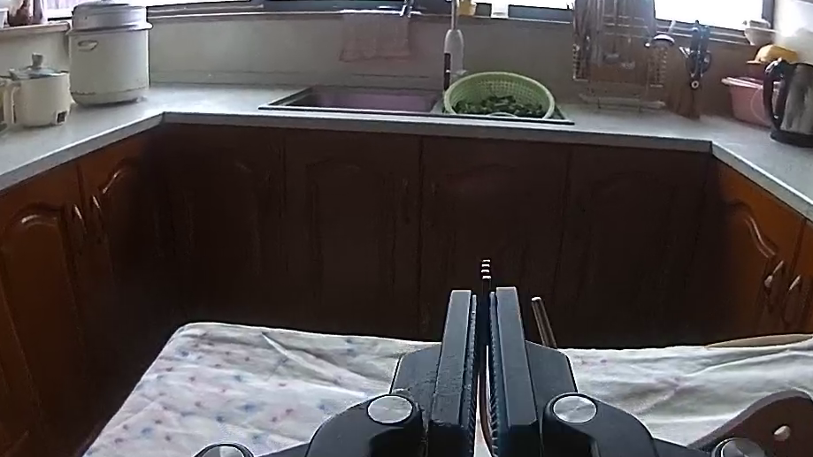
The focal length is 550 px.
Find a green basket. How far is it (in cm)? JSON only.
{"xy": [480, 85], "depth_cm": 157.9}
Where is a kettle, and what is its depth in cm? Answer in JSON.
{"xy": [790, 85], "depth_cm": 129.1}
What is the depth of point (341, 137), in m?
1.280
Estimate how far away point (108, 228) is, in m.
1.064
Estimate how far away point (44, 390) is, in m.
0.788
